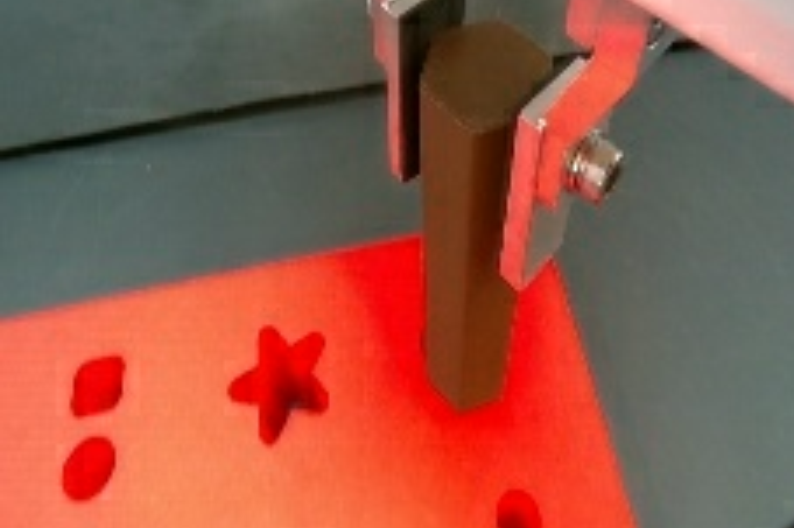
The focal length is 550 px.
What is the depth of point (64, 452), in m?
0.193
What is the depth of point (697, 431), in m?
0.251
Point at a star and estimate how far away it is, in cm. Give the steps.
Location: (285, 379)
Edge pixels: (232, 384), (320, 384)
Size in the image = 320 - 232 = 88 px
Actual size ≈ 3.3 cm
Distance from the camera = focal length · actual size / size in the image = 550 · 3.3 / 88 = 20.6 cm
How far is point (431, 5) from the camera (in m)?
0.130
